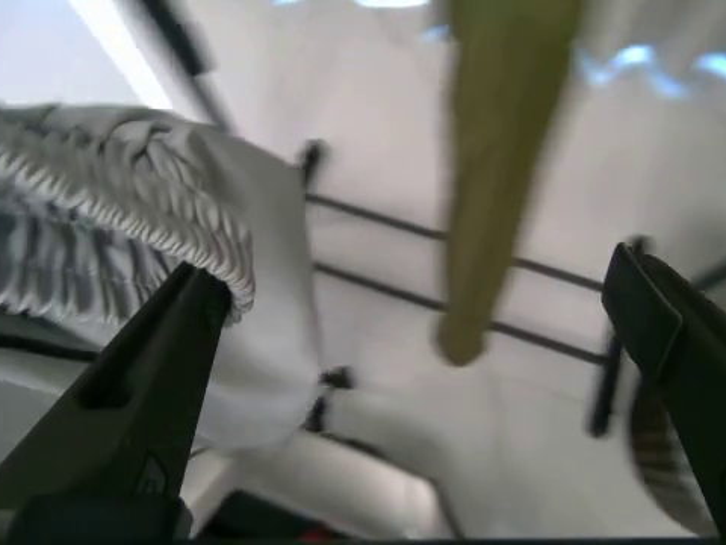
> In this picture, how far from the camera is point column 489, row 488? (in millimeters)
Depth: 874 mm.
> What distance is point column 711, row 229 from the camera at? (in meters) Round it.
Depth: 0.97 m.
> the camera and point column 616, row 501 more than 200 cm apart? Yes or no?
no
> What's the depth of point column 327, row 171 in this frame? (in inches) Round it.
About 44 in from the camera.
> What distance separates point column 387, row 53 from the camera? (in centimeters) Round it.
Around 120 cm.
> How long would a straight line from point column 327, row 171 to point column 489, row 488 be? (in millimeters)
Approximately 735 mm.
